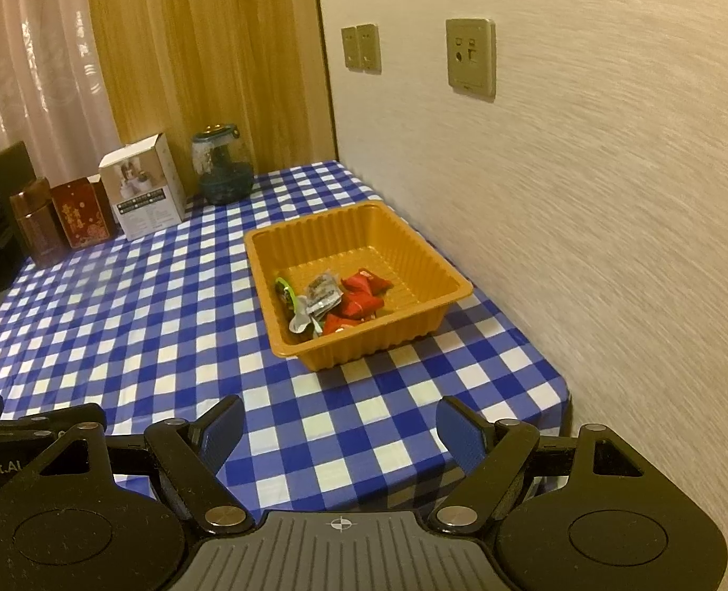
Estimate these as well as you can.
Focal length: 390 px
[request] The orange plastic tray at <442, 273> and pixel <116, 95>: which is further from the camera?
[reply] Pixel <116, 95>.
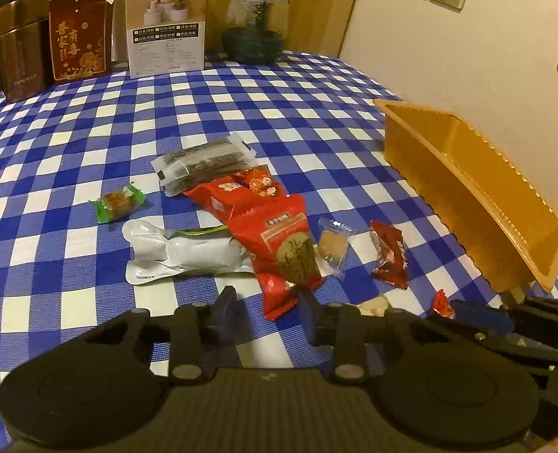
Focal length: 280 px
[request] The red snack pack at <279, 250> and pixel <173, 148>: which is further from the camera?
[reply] Pixel <173, 148>.
